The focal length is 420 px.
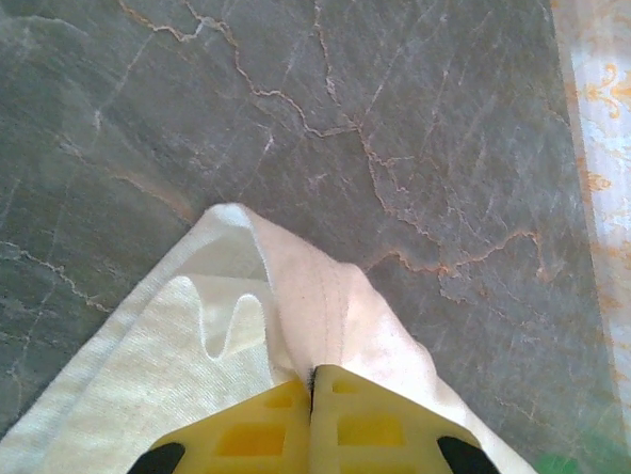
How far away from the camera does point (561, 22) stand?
193 mm

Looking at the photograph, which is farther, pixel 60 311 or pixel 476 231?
pixel 476 231

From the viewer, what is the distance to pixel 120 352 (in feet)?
0.338

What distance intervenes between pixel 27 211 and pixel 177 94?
0.042m

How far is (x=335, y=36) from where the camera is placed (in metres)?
0.121

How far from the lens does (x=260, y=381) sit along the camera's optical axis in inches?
4.41

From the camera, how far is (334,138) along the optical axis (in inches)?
5.12

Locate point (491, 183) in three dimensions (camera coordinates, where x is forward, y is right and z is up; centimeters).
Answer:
(19.1, 8.0, 2.4)

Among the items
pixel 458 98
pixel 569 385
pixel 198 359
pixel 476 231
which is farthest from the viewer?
pixel 569 385

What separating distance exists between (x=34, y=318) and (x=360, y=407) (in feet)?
0.242

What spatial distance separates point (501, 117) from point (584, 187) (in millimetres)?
111

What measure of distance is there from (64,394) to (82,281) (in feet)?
0.092

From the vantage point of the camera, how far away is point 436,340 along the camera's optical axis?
195mm

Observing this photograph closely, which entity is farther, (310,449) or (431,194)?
(431,194)

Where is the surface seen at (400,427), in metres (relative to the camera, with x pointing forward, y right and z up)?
(0.069, 0.014, -0.031)

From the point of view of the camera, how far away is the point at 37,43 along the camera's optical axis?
0.080m

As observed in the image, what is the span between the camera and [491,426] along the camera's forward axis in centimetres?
26.0

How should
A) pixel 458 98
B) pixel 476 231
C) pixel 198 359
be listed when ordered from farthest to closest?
pixel 476 231
pixel 458 98
pixel 198 359

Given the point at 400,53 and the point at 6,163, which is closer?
the point at 6,163

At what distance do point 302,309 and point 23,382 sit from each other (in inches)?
2.59

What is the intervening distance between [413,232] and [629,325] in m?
0.316

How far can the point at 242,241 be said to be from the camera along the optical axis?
0.107 meters

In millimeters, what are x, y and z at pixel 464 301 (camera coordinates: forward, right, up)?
(202, 71, -31)
